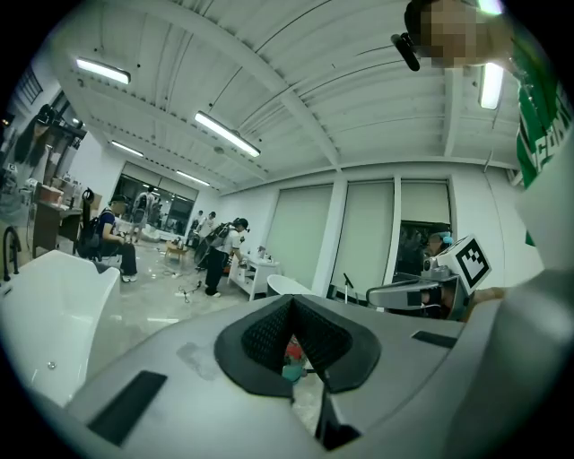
How far away from the viewer does the point at x=308, y=272 sit, in feet? Format: JSON
Answer:
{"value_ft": 7.9}
How far away from the viewer does the point at x=263, y=238 sit, in feet? Format: JSON
Answer:
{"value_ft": 10.5}
How far away from the viewer does the point at x=383, y=289 sit, in feet? Format: JSON
Answer:
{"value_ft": 0.6}
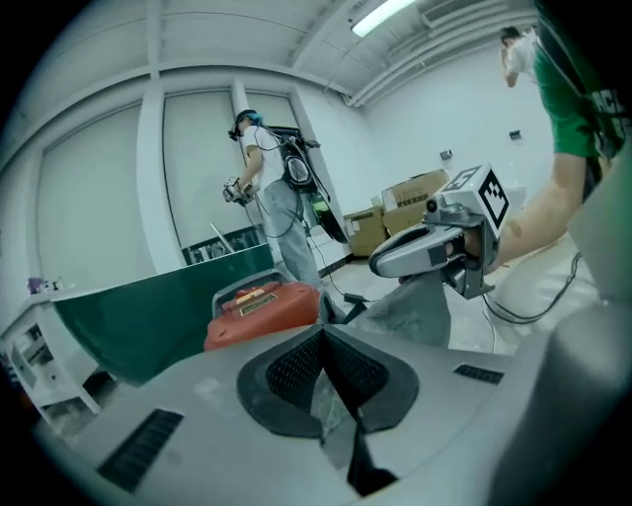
How far away from the viewer does the point at x=374, y=188 sit, in feet? Format: JSON
Answer:
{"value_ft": 7.0}
How far away from the viewer does the point at x=223, y=182 sit, in feet? Format: JSON
Answer:
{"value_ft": 3.9}
How far away from the viewer does the point at x=359, y=145 sit, in feet? Format: JSON
Answer:
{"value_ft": 6.7}
